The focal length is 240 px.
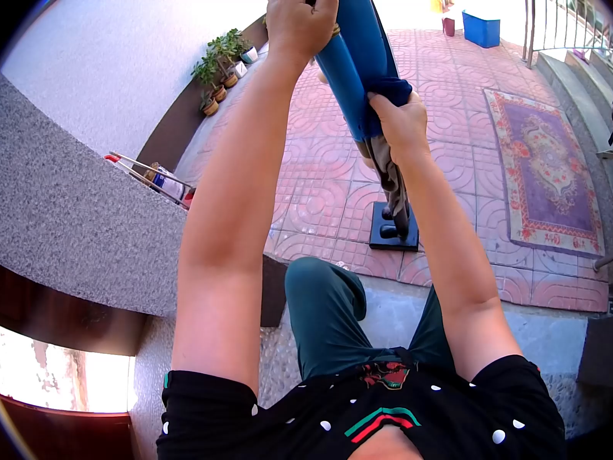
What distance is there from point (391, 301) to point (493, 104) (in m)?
1.274

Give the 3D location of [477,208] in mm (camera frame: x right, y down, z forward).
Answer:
(716, -98, 802)

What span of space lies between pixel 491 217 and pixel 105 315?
2146 mm

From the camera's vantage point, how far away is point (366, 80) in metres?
0.293

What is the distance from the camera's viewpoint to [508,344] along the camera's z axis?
6.32 inches

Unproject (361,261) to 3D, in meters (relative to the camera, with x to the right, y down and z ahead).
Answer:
(0.222, 0.129, 0.932)

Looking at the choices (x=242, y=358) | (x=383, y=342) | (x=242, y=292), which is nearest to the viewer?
(x=242, y=358)

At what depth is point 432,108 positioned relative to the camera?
1.079m

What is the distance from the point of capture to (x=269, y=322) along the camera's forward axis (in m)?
0.980

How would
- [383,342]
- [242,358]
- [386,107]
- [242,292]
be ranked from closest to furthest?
1. [242,358]
2. [242,292]
3. [386,107]
4. [383,342]

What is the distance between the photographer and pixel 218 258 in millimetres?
191

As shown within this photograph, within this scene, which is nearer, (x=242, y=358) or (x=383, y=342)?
(x=242, y=358)

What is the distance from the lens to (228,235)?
7.59 inches

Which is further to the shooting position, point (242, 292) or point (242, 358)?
point (242, 292)

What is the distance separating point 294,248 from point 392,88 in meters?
0.898

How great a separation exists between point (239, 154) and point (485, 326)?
1.040 feet

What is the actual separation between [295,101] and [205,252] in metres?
1.675

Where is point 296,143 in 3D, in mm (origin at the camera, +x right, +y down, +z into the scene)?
(-66, -527, 1374)

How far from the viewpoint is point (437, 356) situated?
342mm

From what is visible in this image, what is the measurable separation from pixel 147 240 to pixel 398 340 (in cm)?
85.6

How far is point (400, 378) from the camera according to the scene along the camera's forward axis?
249mm

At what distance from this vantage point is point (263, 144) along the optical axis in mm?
195
